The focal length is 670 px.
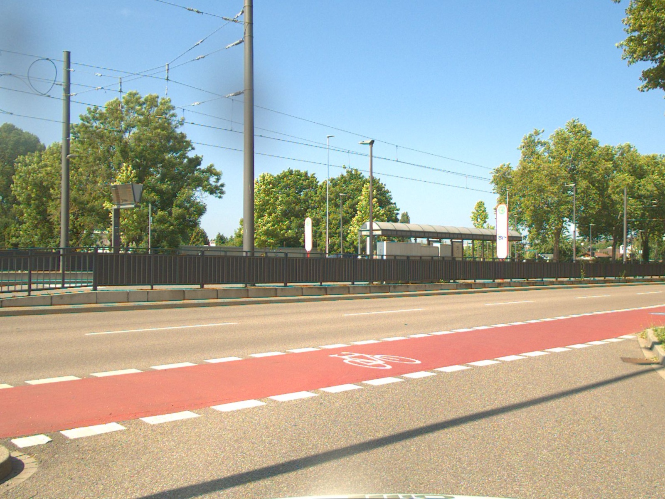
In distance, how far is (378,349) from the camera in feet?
34.8

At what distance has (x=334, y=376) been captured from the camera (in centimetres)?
818

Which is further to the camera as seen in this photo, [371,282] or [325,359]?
[371,282]

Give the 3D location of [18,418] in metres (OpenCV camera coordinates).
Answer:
(-2.74, 1.41, 6.03)

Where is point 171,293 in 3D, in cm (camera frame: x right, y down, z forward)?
(-396, 103, 1671)

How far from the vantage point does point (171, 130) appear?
6377cm

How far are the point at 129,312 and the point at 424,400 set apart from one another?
33.0 feet

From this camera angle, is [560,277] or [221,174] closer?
[560,277]

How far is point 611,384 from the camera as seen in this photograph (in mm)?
8010

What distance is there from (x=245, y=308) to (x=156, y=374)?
31.3ft

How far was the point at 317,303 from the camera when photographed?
64.0 feet

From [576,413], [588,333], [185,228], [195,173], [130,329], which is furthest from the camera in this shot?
[195,173]

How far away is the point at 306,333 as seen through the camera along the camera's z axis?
12409mm

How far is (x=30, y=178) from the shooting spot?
67513 millimetres

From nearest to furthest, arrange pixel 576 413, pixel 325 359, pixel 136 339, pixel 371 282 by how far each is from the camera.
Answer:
pixel 576 413, pixel 325 359, pixel 136 339, pixel 371 282

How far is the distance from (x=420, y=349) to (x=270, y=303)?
8.25 m

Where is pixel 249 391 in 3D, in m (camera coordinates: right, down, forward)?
(-0.90, 1.47, 7.35)

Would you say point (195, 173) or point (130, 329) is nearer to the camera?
point (130, 329)

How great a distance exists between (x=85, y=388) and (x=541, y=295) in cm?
2231

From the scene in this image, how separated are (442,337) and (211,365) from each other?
16.3ft

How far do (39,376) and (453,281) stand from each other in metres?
19.2

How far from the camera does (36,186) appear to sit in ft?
218

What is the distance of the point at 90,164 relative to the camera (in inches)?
2371
